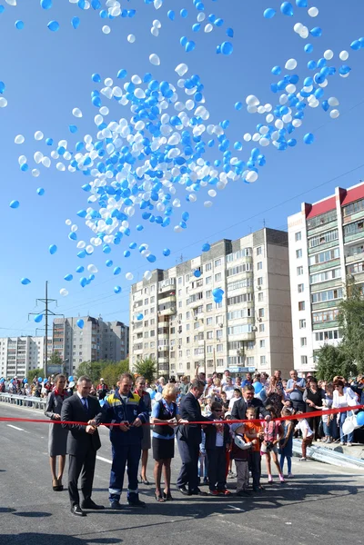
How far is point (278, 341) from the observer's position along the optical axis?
2788 inches

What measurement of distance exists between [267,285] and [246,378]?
5372cm

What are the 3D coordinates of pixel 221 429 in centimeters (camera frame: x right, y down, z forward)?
(68, 271, 946)

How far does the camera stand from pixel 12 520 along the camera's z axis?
275 inches

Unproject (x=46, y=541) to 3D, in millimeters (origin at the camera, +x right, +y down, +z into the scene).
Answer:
(-1500, 2994, 6090)

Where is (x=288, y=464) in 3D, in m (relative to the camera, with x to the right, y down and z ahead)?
(2.06, 3.71, 10.58)

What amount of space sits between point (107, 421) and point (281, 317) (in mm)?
65405

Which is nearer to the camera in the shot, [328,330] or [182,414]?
[182,414]

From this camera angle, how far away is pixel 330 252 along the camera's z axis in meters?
62.0

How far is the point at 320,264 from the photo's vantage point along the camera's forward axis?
208ft

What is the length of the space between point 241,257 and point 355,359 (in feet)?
105

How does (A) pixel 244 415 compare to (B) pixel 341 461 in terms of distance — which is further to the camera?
(B) pixel 341 461

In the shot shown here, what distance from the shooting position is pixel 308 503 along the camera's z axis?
26.7ft

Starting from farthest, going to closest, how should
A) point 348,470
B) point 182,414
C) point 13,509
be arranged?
point 348,470 > point 182,414 > point 13,509

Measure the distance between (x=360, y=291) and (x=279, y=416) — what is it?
1704 inches

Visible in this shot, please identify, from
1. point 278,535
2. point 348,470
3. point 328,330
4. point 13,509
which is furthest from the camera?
point 328,330

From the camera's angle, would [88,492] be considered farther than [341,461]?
No

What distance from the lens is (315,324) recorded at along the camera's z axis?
63250mm

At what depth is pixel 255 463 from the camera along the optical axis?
30.9 ft

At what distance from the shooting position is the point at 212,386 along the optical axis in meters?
16.2

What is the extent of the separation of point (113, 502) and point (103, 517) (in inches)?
22.0

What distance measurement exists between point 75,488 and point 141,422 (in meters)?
1.36

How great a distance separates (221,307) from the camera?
262 feet
